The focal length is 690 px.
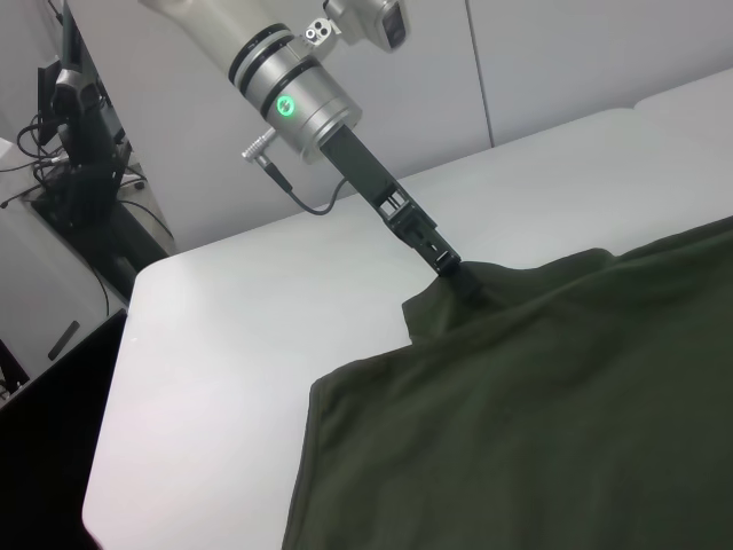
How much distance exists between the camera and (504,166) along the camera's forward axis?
2.503ft

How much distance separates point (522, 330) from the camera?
0.47 metres

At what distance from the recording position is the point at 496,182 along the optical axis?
732 millimetres

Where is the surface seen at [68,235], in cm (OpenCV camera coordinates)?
(-76.4, -10.5, 175.4)

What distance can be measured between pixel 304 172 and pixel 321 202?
4.2 centimetres

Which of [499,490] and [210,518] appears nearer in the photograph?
[499,490]

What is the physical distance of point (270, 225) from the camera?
80.8 centimetres

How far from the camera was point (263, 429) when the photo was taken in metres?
0.48

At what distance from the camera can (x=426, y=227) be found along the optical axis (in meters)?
0.52

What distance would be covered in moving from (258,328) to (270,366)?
67 mm

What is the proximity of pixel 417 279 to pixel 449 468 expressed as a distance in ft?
0.77

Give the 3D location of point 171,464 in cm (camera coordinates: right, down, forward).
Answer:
(-13.7, 12.8, 47.7)

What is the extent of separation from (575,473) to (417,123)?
1.763ft

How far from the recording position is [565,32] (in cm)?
79.7

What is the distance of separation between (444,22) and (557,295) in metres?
0.40

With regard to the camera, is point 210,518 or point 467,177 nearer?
point 210,518

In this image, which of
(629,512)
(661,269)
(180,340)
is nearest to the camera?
(629,512)

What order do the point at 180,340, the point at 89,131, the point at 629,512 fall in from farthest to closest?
the point at 89,131 → the point at 180,340 → the point at 629,512

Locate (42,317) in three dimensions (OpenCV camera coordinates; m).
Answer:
(-0.859, 0.106, 1.825)

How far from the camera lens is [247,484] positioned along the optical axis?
17.23 inches

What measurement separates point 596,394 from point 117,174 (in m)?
1.44

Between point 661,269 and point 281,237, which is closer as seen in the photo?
point 661,269

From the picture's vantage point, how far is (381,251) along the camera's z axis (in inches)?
26.34
